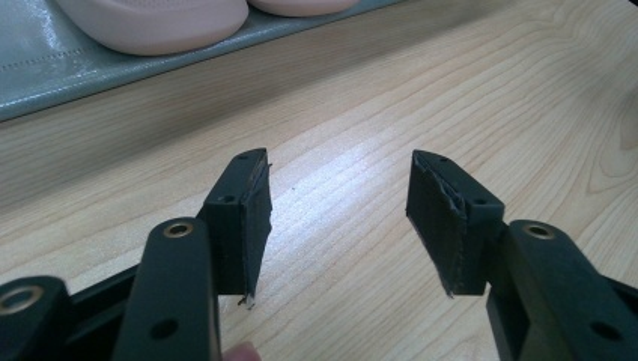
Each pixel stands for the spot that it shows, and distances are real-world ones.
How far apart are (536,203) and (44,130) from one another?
26.3 centimetres

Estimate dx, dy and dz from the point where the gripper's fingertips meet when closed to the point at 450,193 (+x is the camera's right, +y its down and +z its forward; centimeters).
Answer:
(2.9, 0.8, -2.5)

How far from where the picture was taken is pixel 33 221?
12.7cm

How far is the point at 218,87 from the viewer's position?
0.182 meters

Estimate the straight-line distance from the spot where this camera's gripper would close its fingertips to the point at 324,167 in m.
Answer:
0.065

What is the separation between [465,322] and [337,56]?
17.4 centimetres

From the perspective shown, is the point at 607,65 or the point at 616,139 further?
the point at 607,65

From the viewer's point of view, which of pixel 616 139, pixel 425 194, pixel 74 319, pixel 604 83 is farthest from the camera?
pixel 604 83

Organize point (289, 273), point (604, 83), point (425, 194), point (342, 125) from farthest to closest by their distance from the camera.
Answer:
1. point (604, 83)
2. point (342, 125)
3. point (289, 273)
4. point (425, 194)

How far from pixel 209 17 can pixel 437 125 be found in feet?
0.481

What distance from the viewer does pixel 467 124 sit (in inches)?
8.58

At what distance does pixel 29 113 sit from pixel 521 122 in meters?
0.291

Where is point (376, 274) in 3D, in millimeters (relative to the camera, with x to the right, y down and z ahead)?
(27, 43, 150)

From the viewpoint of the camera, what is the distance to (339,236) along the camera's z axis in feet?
0.508

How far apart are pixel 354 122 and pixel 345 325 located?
11.2 cm

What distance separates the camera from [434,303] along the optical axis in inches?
5.90

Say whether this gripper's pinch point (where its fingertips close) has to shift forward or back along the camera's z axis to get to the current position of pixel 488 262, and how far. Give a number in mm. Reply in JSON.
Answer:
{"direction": "back", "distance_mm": 29}

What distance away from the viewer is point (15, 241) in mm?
122

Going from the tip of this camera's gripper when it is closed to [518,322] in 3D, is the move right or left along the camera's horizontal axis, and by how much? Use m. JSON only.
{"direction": "right", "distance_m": 0.036}

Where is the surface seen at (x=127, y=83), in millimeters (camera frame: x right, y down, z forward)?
(-100, -51, 169)

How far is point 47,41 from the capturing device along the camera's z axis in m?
0.166

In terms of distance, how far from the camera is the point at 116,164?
0.146 m

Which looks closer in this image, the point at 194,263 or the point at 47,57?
the point at 194,263

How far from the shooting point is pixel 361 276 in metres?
0.148

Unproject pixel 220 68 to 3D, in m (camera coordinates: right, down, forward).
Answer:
(-0.057, -0.065, 0.189)

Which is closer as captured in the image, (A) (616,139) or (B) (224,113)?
(B) (224,113)

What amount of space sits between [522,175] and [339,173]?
124 mm
